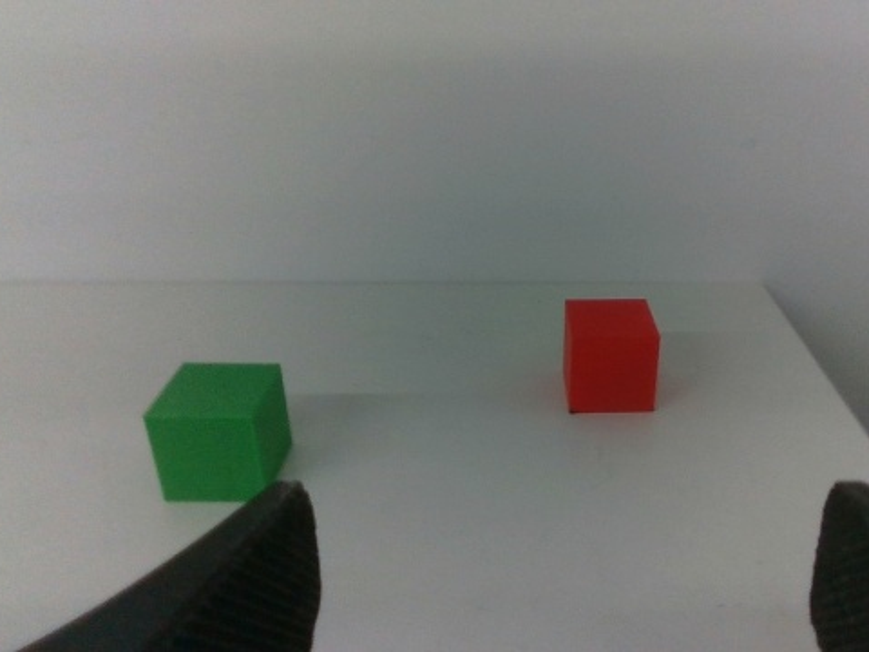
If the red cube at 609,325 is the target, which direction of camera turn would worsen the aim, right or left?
left

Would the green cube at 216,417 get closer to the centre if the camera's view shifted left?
yes

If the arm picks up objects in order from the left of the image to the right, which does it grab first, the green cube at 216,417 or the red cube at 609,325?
the green cube

